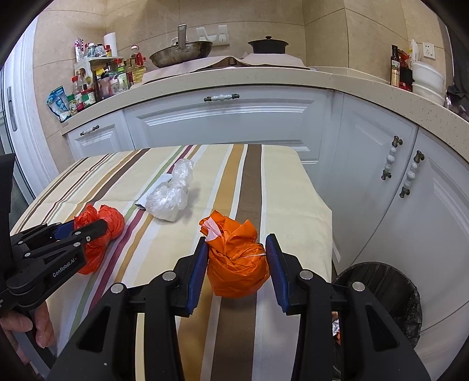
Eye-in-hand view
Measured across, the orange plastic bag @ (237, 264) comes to 3.4 cm.
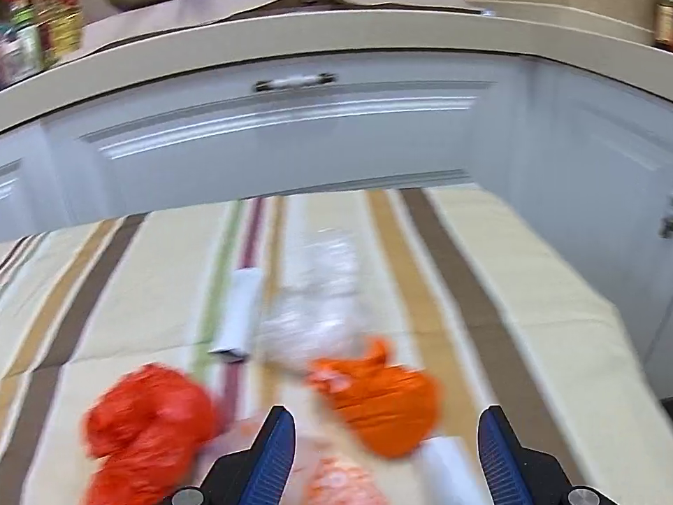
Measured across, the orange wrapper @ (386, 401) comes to 4.8 cm.
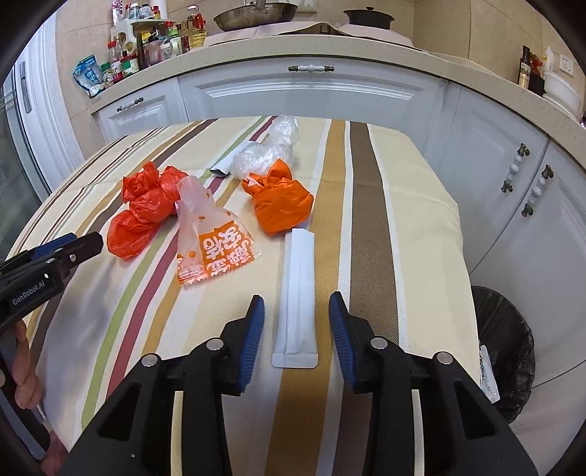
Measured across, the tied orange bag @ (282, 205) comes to 3.6 cm.
